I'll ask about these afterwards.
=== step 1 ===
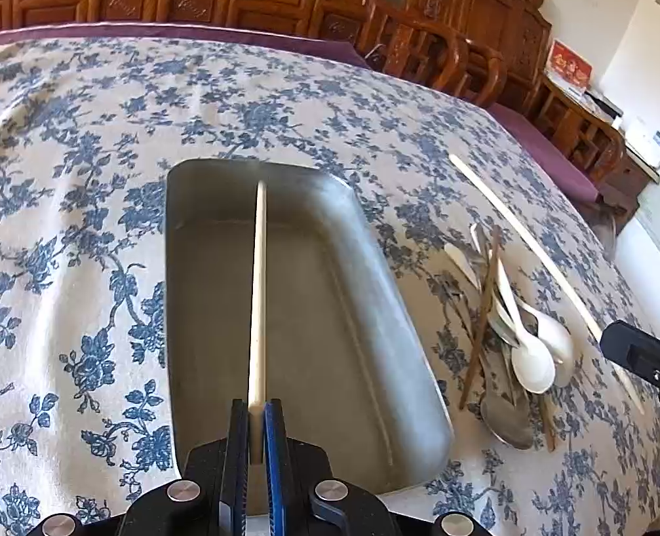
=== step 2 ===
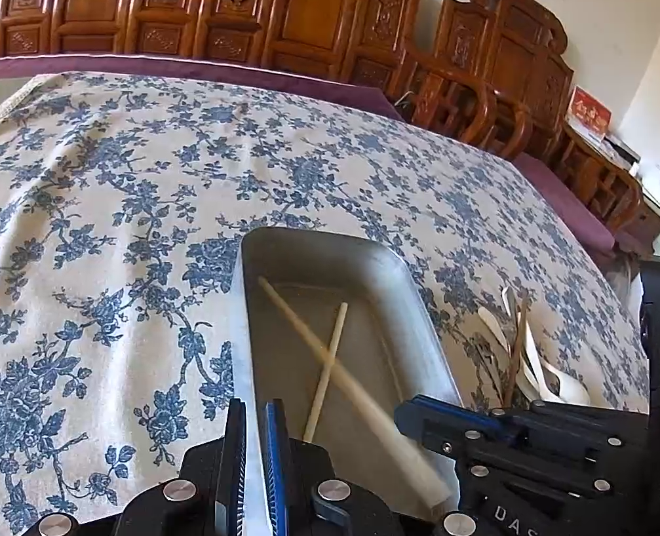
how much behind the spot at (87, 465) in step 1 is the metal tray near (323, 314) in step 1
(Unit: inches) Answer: approx. 4.5 inches
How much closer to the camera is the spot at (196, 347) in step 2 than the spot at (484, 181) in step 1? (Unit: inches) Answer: 10.7 inches
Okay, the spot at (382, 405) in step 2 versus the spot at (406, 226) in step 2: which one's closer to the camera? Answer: the spot at (382, 405) in step 2
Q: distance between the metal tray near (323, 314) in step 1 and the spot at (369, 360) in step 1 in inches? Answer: approx. 1.7 inches
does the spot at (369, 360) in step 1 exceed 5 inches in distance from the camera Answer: yes
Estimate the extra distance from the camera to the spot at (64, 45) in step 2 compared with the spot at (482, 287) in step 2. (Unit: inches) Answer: approx. 21.2 inches
